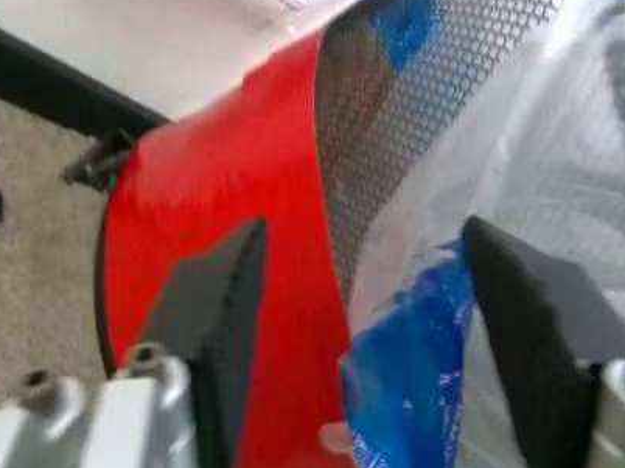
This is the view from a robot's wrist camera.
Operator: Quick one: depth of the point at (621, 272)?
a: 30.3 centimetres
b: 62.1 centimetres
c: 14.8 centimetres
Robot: c
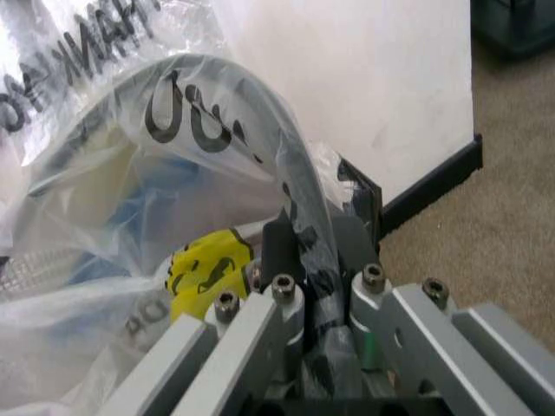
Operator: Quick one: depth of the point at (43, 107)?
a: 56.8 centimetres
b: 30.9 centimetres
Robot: b
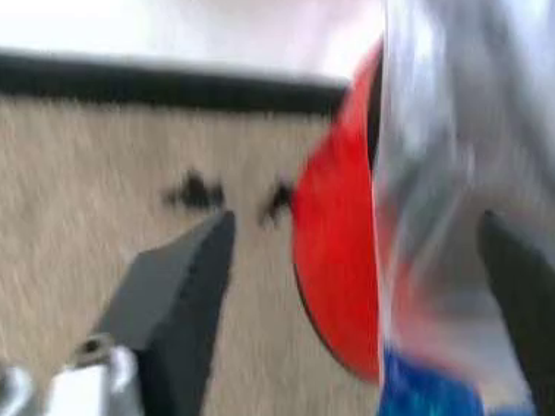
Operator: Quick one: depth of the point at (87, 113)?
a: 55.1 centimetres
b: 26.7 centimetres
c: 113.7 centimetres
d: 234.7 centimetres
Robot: a
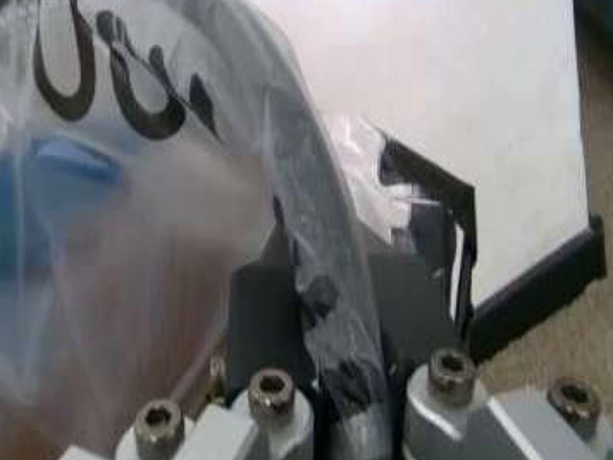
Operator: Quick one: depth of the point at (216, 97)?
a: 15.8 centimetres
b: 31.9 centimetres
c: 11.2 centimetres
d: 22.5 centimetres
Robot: c
